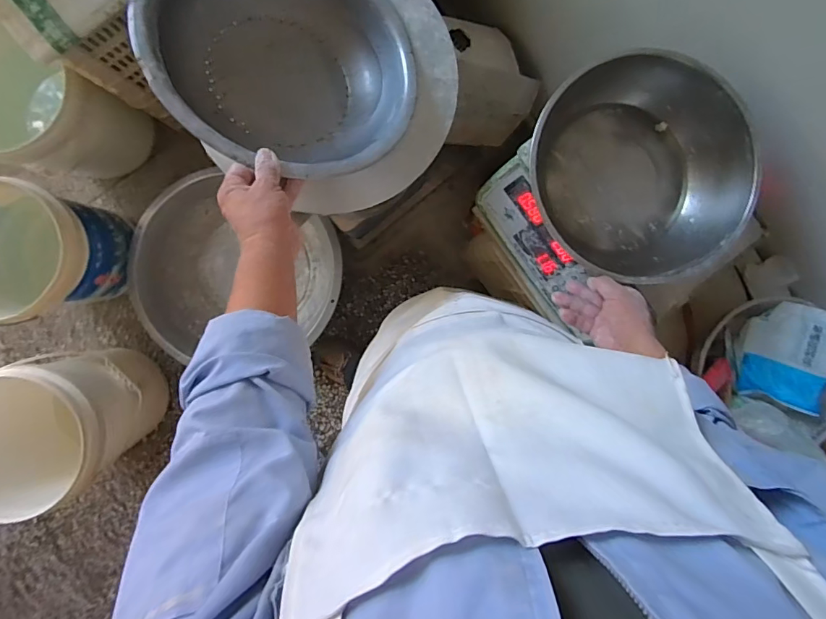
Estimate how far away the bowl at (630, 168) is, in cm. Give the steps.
Edges: (643, 50), (643, 283)
True size ≈ 31.6 cm
Size in the image = 283 - 50 = 233 px
Focal length ≈ 460 px
Distance = focal length × true size / size in the image = 460 × 31.6 / 233 = 62.4 cm
